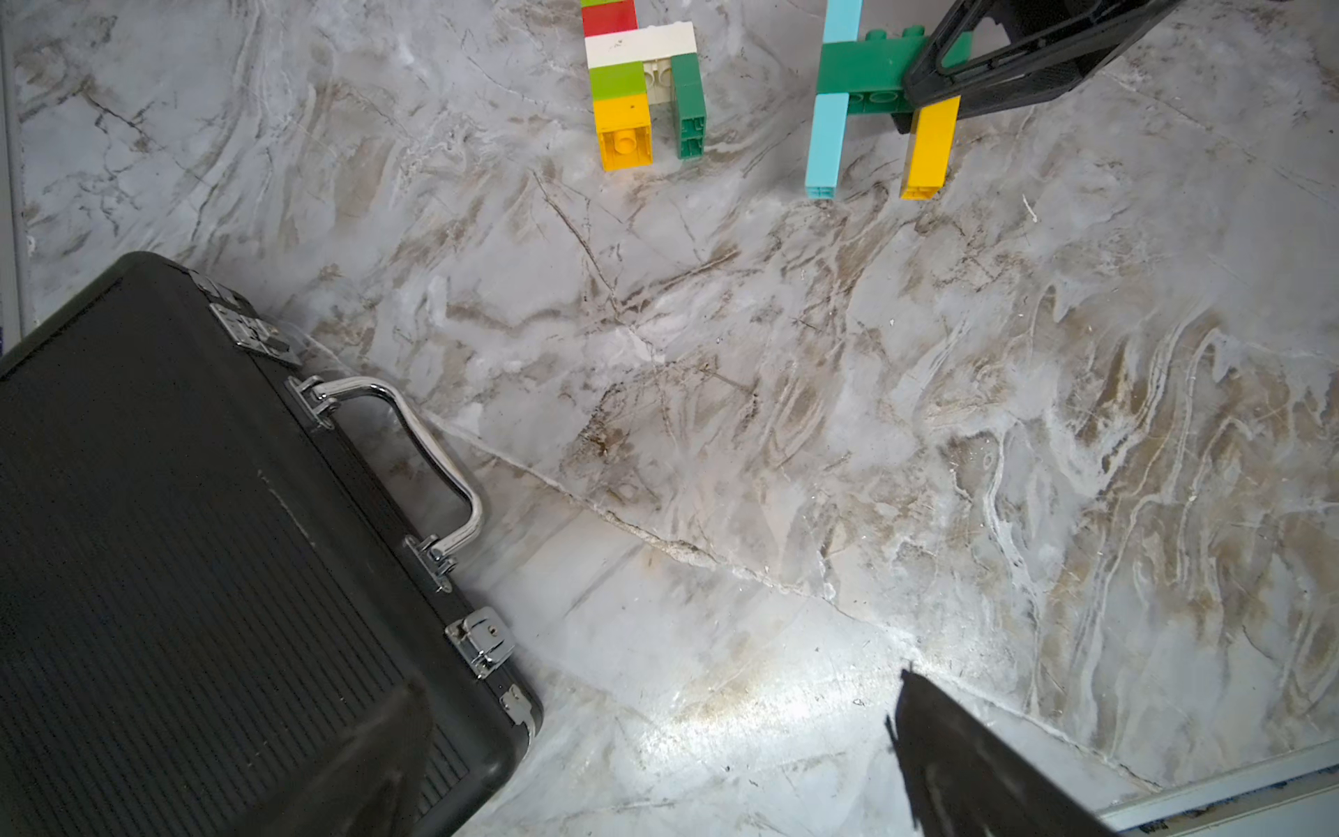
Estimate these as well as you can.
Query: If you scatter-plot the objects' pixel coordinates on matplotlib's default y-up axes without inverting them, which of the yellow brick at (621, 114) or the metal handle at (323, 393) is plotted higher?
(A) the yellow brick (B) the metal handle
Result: (B)
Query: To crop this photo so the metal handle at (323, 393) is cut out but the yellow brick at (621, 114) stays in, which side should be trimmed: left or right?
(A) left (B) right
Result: (A)
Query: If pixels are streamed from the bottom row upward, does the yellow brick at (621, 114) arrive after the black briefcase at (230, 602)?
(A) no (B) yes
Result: (B)
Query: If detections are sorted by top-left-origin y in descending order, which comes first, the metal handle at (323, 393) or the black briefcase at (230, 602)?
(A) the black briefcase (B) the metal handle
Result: (A)
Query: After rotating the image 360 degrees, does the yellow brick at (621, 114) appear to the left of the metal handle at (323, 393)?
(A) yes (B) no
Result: (B)
